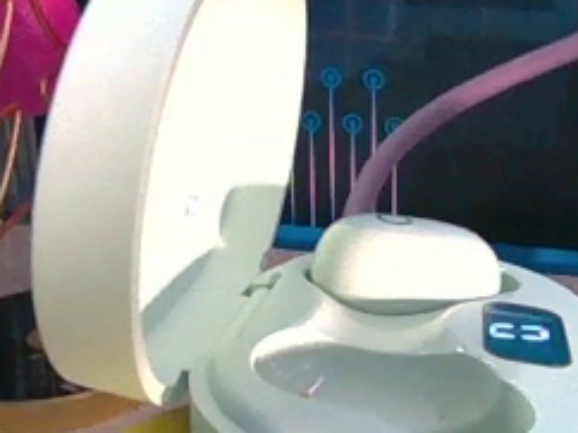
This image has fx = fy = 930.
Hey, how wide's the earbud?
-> 10 mm
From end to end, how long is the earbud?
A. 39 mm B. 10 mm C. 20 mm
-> C.
